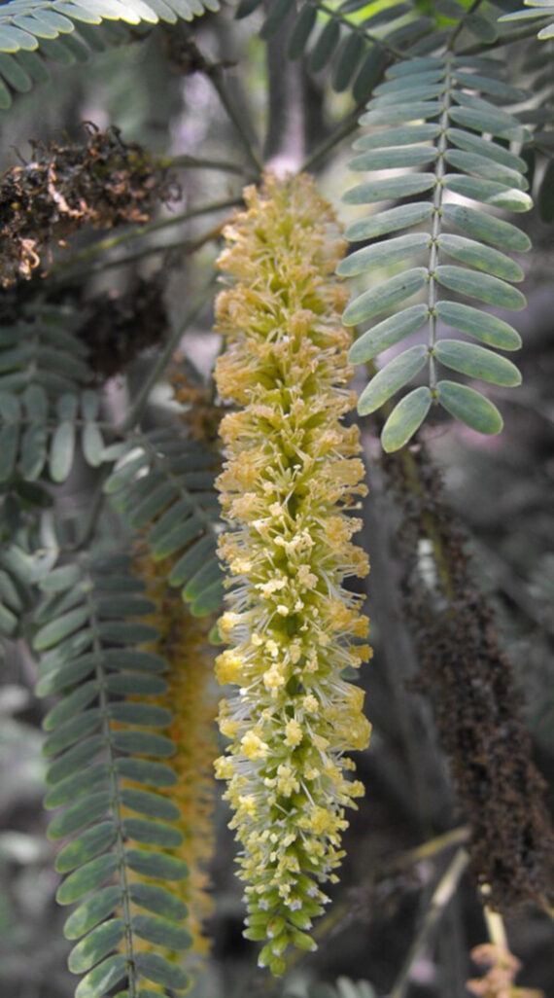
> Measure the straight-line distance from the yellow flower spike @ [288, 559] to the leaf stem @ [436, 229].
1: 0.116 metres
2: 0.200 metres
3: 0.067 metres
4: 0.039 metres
4: 0.039 metres
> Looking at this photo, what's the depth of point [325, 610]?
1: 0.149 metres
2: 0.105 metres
1: 0.149 metres
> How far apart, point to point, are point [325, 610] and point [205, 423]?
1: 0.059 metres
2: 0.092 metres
1: 0.059 metres
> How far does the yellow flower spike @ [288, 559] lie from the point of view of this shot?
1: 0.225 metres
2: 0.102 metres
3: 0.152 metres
3: 0.152 metres
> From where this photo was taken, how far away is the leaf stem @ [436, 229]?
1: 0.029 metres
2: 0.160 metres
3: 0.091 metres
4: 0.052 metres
2: 0.160 metres
